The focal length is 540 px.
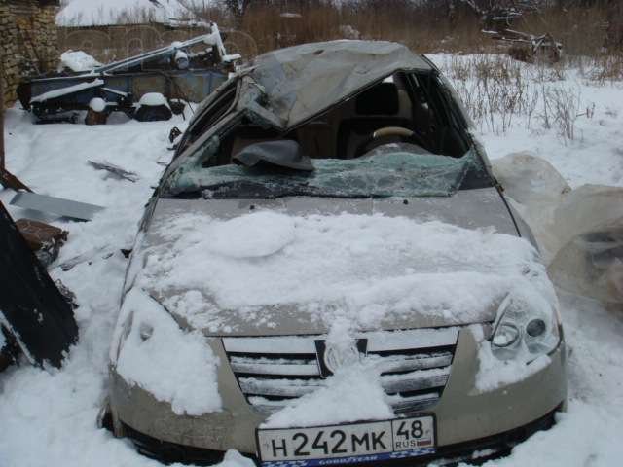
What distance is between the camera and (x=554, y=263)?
2986 millimetres

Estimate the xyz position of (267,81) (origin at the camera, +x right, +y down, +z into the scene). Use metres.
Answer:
(-0.27, -0.92, 3.25)

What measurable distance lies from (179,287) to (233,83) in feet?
6.52

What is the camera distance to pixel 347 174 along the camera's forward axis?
8.49 ft

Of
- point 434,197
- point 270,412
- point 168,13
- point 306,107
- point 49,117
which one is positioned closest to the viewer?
point 270,412

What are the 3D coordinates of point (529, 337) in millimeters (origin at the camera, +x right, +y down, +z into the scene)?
(721, 343, 1776)

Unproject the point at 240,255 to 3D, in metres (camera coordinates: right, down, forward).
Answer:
(-0.26, 0.08, 2.01)

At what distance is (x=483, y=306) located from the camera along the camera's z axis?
175cm

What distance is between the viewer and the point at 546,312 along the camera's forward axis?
5.90ft

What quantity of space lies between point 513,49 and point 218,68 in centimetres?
640

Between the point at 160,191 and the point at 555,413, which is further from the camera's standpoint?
the point at 160,191

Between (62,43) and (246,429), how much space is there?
15935mm

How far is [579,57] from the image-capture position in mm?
10625

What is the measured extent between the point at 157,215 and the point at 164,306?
642mm

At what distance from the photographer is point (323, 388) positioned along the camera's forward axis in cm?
164

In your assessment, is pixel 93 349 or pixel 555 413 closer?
pixel 555 413

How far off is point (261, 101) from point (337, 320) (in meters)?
1.71

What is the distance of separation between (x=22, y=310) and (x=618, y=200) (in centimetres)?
320

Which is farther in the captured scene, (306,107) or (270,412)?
(306,107)

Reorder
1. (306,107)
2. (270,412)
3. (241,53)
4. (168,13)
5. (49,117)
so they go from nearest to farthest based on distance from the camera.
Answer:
(270,412)
(306,107)
(49,117)
(241,53)
(168,13)

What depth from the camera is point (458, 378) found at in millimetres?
1652

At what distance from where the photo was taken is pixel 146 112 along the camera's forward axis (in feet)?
28.3

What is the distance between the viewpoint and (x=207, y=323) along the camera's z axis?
68.4 inches
